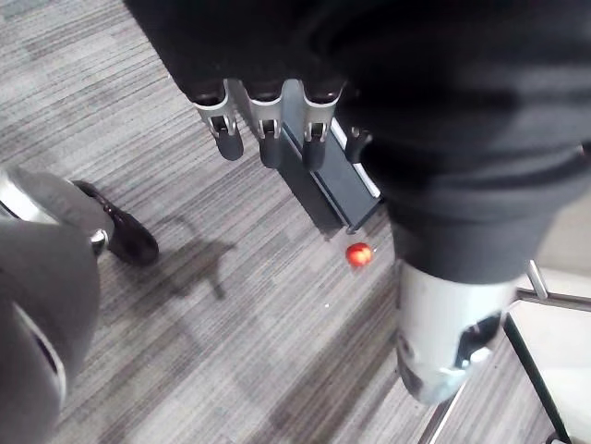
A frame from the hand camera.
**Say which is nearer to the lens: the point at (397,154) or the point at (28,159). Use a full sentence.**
From the camera's viewpoint, the closer of the point at (397,154) and the point at (28,159) is the point at (397,154).

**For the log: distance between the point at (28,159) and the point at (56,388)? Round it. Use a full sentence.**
Between the point at (28,159) and the point at (56,388), the distance is 51 cm.

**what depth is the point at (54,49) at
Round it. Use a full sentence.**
The point at (54,49) has a depth from the camera of 50 cm.

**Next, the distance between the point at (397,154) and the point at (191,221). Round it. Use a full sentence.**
distance from the point at (397,154) to the point at (191,221) is roughly 58 cm

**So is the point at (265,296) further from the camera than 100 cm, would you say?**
No.

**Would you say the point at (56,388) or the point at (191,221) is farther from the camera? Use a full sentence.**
When the point at (56,388) and the point at (191,221) are compared by camera distance, the farther is the point at (191,221).

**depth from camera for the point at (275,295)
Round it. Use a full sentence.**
In this image, the depth of the point at (275,295) is roughly 65 cm.

